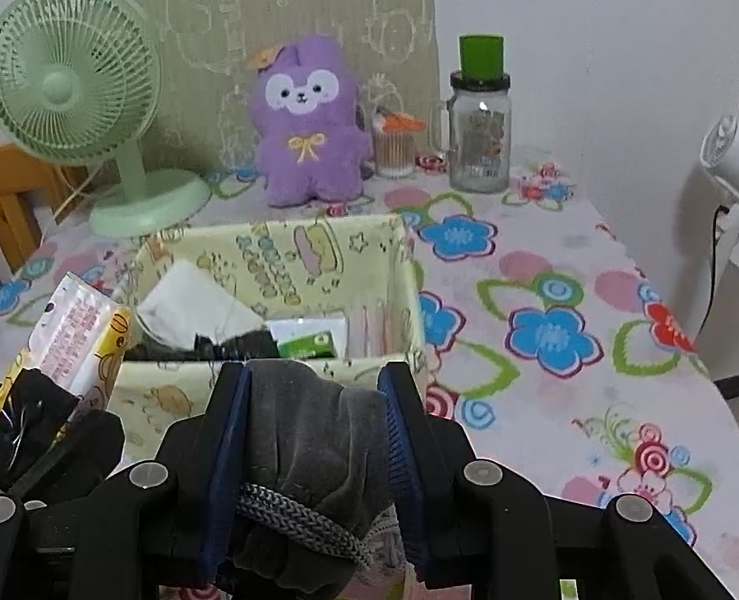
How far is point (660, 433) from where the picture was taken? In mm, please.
305
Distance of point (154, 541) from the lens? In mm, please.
67
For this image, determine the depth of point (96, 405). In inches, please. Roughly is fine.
5
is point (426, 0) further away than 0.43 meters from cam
yep
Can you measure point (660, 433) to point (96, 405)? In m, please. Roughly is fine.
0.34
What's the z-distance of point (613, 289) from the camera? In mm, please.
436
